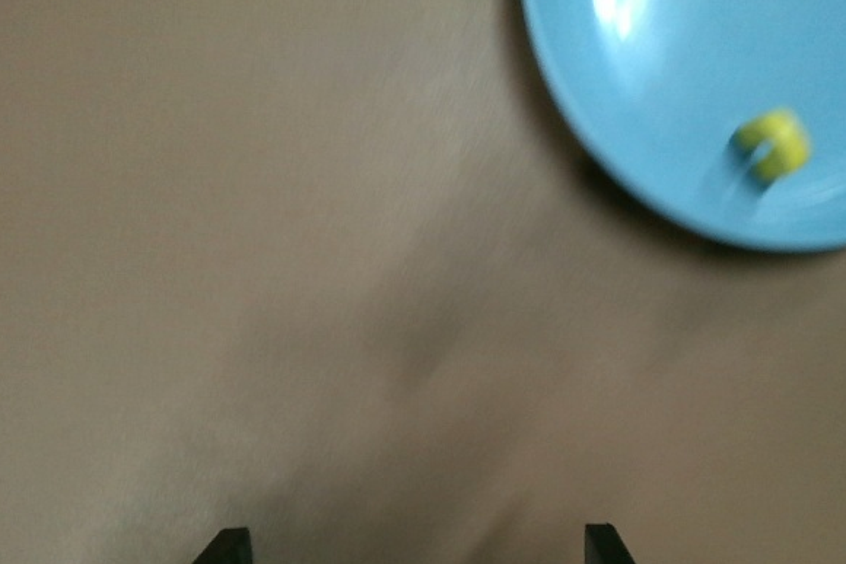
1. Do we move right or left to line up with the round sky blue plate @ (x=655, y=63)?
right
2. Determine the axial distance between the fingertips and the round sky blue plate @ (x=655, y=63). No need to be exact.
6 centimeters
